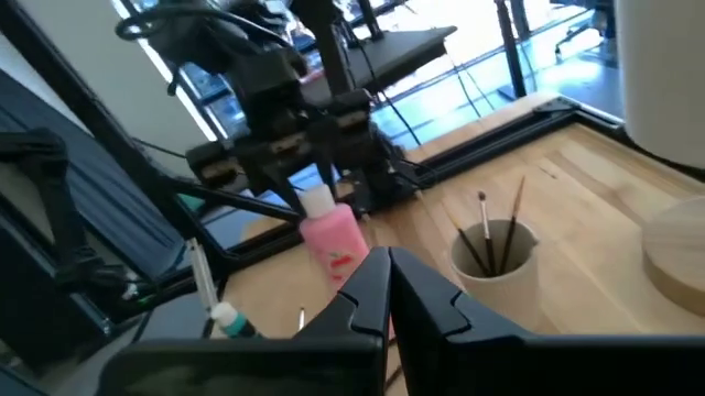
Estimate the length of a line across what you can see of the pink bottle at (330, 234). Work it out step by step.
True span ≈ 5.1 cm
Endpoints: (309, 248), (355, 219)
Span in pixels = sqrt((355 - 309)^2 + (248 - 219)^2) = 54 px
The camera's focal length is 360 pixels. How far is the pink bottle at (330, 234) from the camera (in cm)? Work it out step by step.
Depth = focal length * true span / span in pixels = 360 * 5.1 / 54 = 34.0 cm
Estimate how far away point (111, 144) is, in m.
0.56
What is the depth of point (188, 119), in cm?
338.8
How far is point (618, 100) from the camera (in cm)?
208.6
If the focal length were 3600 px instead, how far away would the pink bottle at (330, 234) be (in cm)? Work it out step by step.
Depth = focal length * true span / span in pixels = 3600 * 5.1 / 54 = 340.0 cm
